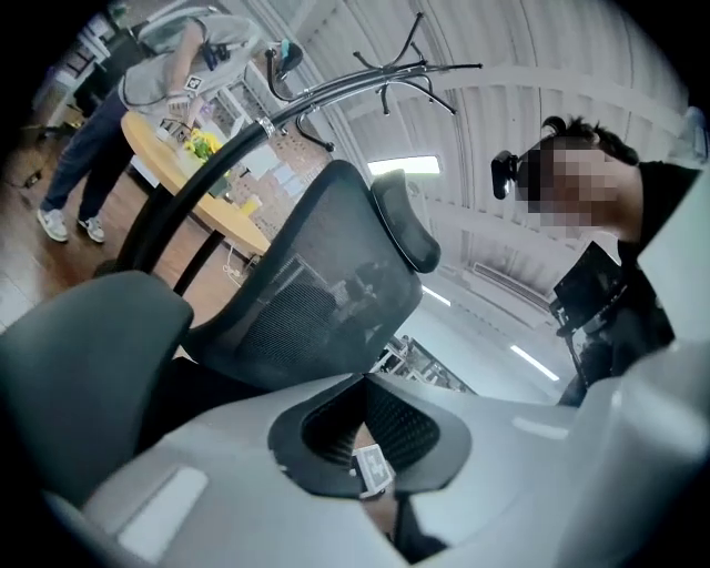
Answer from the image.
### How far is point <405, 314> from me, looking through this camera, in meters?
approx. 0.534 m

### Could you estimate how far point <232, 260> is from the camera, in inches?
approx. 75.8 in

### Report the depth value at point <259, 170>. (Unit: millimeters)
approx. 701 mm

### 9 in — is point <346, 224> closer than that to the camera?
no

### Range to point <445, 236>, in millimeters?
approx. 2594 mm

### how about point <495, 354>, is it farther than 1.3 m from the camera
yes

